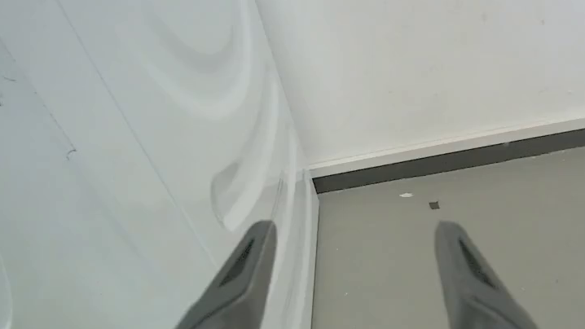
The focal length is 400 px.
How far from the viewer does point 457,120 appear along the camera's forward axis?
718 millimetres

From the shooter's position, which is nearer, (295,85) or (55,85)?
(55,85)

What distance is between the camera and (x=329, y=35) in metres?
0.675

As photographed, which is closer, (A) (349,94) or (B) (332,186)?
(A) (349,94)

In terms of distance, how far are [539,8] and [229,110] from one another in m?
0.527

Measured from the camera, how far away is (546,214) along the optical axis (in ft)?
2.014

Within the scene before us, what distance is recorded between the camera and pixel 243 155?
17.50 inches

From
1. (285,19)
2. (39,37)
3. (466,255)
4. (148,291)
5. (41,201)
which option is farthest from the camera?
(285,19)

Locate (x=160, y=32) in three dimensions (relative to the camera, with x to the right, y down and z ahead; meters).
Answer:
(-0.097, -0.097, 0.325)

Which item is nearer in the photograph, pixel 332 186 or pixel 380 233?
pixel 380 233

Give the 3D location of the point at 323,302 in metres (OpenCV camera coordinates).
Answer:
(0.048, 0.216, 0.606)

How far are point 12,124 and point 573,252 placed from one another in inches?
25.89

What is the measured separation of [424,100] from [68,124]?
2.006 ft

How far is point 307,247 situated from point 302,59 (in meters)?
0.315

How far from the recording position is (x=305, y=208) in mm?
682

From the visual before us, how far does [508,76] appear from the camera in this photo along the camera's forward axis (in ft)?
2.192

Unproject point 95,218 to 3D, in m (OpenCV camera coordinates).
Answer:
(-0.107, 0.030, 0.232)

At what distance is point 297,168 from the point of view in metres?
0.697

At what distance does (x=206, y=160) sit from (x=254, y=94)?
19.9cm

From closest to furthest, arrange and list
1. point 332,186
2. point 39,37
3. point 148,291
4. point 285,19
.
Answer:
1. point 39,37
2. point 148,291
3. point 285,19
4. point 332,186

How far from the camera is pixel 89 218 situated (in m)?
0.232

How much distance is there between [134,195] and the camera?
0.807 feet

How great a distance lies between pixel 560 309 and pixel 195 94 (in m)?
0.515
